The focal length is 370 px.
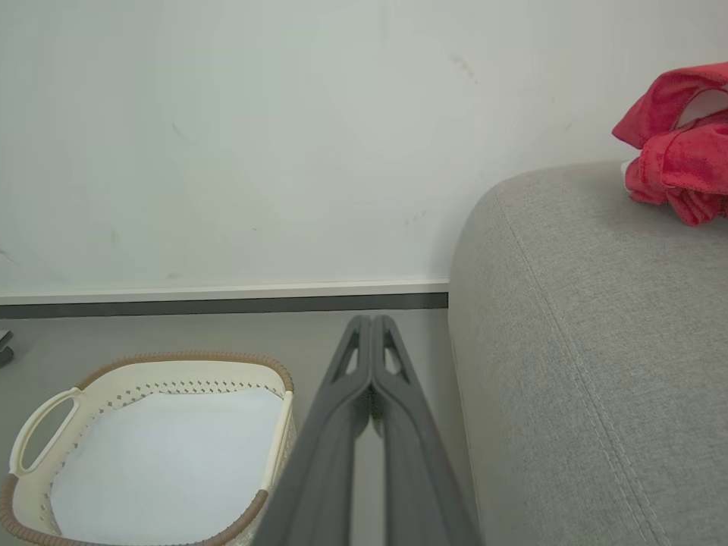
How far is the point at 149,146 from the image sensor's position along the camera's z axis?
606 mm

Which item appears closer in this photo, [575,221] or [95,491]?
[575,221]

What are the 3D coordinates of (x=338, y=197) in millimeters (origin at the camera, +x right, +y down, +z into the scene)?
(-44, -126, 633)

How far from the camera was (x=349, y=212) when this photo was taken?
0.647 meters

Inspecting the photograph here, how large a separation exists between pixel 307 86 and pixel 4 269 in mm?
770

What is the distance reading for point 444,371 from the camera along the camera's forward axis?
62.6 cm

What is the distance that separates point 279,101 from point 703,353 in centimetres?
56.0

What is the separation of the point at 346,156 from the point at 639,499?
54.4 centimetres

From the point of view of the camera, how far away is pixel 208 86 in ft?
1.799

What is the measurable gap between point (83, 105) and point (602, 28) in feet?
2.423

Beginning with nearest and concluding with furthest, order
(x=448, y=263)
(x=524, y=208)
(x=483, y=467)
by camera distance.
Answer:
(x=483, y=467)
(x=524, y=208)
(x=448, y=263)

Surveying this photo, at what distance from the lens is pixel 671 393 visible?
7.28 inches

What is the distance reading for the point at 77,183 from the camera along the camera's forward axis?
2.138 feet

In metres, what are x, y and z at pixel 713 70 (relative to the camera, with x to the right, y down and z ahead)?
(0.234, -0.137, 0.237)

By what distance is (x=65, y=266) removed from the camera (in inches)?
29.96

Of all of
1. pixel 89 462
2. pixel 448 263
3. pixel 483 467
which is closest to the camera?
pixel 483 467

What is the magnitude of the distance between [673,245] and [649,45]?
0.370m

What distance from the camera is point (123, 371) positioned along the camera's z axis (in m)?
0.507

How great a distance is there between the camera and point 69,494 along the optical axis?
0.405m

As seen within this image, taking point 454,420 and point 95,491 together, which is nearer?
point 95,491

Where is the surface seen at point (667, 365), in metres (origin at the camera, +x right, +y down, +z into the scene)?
(0.173, 0.052, 0.197)

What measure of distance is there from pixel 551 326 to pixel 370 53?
0.434 metres
